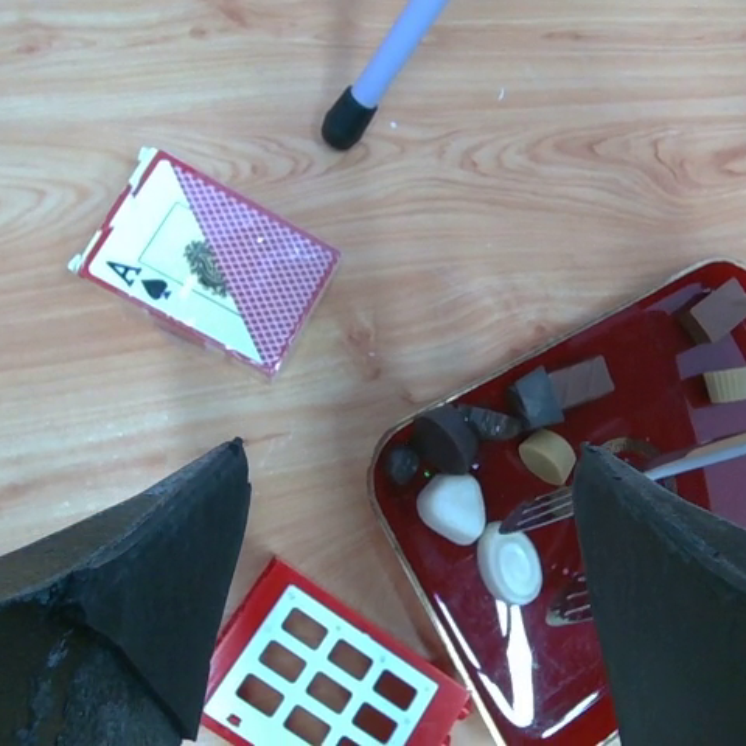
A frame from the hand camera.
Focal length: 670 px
Operator: To push the playing card at pixel 191,249 away from the gripper, which side of it should your hand go on, left or right, as seen from the camera?
Robot: right
Operator: If I flick the tray at pixel 529,667 sideways toward whichever left-or-right border of the image is closest, does it go right or left?
Robot: right
Operator: Which side edge of the image, left or right, would the tray at pixel 529,667 reach first if pushed sideways along the shortest route out?
Robot: right
Operator: After a vertical cut through the gripper's center, which piece, left or right, should I keep to hold on to the playing card at pixel 191,249?
Robot: left
